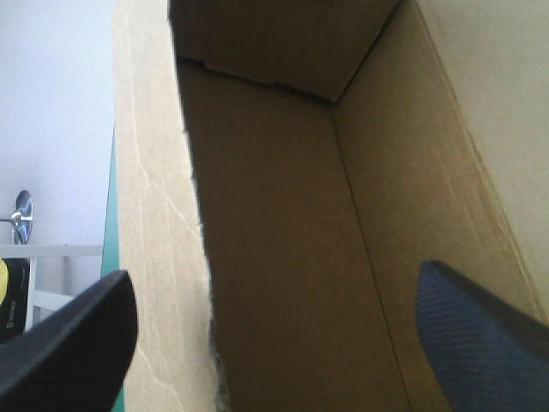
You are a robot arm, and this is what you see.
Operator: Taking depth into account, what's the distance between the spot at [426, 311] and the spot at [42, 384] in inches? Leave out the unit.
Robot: 3.5
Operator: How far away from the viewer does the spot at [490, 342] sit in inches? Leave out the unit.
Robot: 3.3
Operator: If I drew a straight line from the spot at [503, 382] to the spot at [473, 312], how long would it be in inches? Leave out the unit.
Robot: 0.6
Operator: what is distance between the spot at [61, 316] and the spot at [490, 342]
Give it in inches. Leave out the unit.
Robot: 3.4
